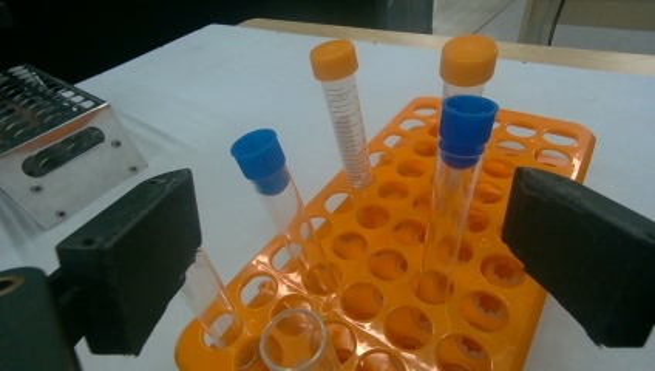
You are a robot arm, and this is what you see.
Question: What's the minimum gripper opening that fits around the orange cap at 470,51 (meters)? Tell me briefly.
Answer: The orange cap at 470,51: about 0.019 metres.

